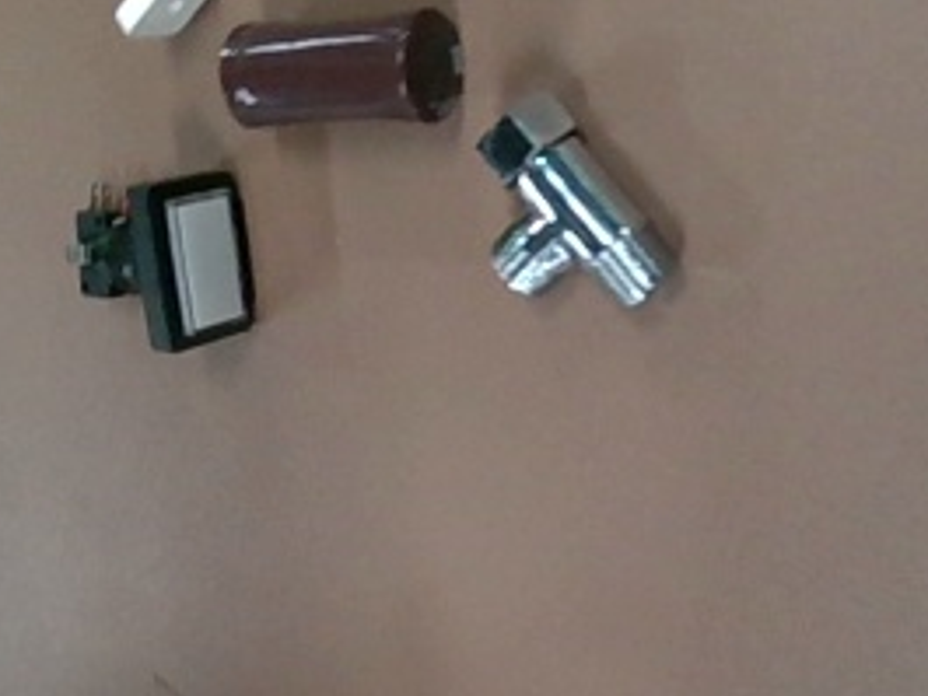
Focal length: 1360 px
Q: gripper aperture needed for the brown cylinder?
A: 25 mm.
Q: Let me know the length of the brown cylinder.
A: 67 mm.
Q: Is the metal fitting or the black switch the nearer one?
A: The metal fitting.
